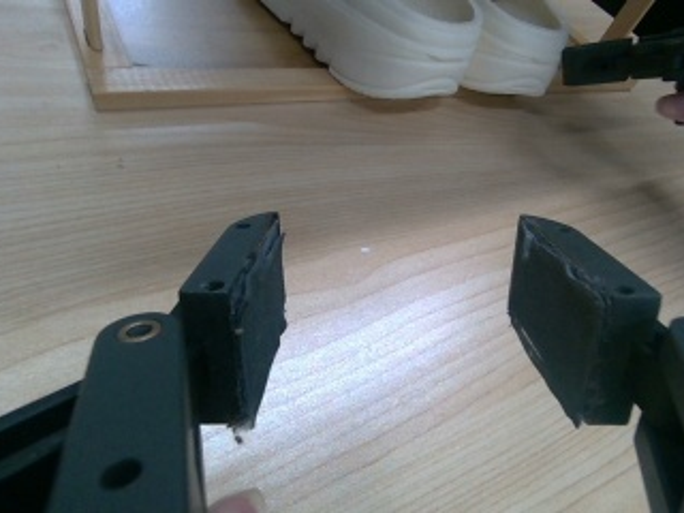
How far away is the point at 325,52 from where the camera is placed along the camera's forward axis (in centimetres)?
27.5

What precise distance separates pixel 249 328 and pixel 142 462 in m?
0.034

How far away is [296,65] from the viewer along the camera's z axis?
28.6 cm

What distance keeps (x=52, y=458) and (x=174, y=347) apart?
0.021 meters

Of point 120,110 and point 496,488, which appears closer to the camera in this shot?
point 496,488

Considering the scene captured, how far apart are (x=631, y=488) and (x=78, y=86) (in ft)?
0.981

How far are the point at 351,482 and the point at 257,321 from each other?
8.7 centimetres

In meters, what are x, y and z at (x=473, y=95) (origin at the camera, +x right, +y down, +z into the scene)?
(0.097, -0.119, 0.335)

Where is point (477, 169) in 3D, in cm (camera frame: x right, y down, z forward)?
(8.3, -5.3, 27.7)

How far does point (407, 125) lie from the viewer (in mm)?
286

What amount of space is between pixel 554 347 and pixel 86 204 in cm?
17.6

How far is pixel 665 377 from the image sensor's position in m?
0.067

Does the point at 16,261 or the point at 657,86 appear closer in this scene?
the point at 16,261

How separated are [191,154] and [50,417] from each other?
0.168 m

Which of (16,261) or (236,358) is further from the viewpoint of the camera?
(16,261)

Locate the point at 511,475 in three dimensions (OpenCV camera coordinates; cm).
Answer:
(6.1, 7.9, 16.3)

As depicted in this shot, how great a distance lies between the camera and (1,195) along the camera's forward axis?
0.179 meters

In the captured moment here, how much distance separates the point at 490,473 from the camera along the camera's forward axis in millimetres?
161

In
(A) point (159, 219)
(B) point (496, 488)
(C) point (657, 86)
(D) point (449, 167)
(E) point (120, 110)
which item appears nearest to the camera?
(B) point (496, 488)

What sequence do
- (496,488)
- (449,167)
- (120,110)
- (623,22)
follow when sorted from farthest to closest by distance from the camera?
(623,22) → (449,167) → (120,110) → (496,488)

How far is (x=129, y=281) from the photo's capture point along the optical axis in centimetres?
17.1

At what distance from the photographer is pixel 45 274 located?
0.540 ft

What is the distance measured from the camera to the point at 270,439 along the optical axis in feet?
0.492
